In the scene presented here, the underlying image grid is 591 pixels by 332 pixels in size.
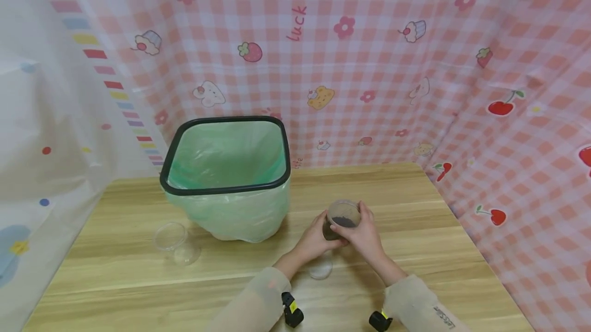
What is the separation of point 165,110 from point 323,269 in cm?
53.3

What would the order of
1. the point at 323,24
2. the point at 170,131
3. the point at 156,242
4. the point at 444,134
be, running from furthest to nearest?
the point at 444,134
the point at 170,131
the point at 156,242
the point at 323,24

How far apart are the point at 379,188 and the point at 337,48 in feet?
1.507

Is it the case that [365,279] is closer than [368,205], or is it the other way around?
[365,279]

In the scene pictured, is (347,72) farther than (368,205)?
No

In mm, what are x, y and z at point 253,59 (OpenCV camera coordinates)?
(-88, -236, 459)

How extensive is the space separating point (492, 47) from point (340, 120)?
34.0 cm

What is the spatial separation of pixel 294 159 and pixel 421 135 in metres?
0.393

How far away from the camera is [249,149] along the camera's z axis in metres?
0.543

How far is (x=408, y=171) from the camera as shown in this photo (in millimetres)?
771

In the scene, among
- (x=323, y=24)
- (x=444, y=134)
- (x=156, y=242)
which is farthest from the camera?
(x=444, y=134)

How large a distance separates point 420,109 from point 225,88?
504 millimetres

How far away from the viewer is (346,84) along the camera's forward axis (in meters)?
0.534

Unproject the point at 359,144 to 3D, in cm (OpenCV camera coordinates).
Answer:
(18.7, -7.3, 70.2)

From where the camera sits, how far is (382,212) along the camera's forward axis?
0.666 meters

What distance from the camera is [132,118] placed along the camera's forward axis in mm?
554

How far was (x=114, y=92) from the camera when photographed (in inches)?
19.63

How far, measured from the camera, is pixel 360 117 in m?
0.616

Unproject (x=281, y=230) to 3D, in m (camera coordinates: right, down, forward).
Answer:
(-0.044, 0.187, 0.604)

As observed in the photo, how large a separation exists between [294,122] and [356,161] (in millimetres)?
280

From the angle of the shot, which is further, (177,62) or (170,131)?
(170,131)

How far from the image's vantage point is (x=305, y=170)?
772 millimetres

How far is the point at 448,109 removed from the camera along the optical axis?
0.595m
